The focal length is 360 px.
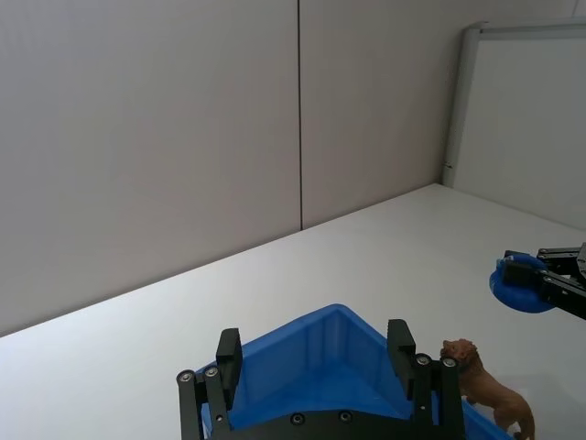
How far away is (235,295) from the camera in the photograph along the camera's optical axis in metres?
0.522

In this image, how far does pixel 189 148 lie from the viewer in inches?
20.33

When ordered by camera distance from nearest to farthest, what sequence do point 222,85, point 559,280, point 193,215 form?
1. point 559,280
2. point 222,85
3. point 193,215

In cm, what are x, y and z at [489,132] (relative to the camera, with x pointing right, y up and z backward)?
(43.0, 18.2, -79.0)

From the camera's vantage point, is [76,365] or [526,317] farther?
[526,317]

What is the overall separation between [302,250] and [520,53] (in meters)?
0.578

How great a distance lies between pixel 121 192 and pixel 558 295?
487mm

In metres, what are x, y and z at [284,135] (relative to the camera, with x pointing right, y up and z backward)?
(-0.017, 0.134, -0.607)

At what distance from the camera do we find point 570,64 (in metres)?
0.645

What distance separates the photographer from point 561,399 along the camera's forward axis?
0.368 metres

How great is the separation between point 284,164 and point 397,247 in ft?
0.817

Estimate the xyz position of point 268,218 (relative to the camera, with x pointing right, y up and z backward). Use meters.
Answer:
(-0.046, -0.006, -0.650)

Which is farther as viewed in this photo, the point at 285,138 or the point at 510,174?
the point at 510,174

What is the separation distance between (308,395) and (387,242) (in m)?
0.356

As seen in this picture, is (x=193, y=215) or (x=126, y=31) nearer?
(x=126, y=31)

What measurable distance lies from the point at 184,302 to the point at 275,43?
0.401 metres

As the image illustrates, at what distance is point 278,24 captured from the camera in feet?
1.748

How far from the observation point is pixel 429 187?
907 millimetres

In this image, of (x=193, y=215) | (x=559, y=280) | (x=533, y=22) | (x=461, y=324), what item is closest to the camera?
(x=559, y=280)

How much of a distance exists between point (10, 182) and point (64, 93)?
0.118 m

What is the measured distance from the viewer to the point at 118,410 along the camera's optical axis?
1.177ft

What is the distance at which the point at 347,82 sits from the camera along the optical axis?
2.128 feet

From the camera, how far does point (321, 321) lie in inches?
14.89
